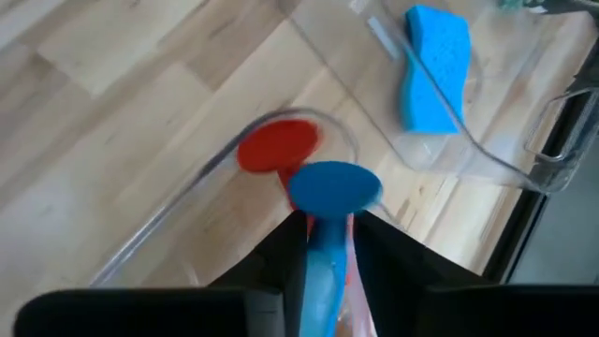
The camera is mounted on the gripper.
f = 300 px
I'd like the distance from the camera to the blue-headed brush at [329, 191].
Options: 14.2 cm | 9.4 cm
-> 9.4 cm
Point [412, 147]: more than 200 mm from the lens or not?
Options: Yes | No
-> Yes
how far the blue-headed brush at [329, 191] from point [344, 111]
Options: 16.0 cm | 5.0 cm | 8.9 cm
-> 16.0 cm
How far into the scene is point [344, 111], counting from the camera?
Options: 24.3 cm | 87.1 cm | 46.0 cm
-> 24.3 cm
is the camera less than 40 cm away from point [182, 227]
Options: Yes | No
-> Yes
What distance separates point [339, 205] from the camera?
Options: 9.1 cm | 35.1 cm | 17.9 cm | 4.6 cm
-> 9.1 cm
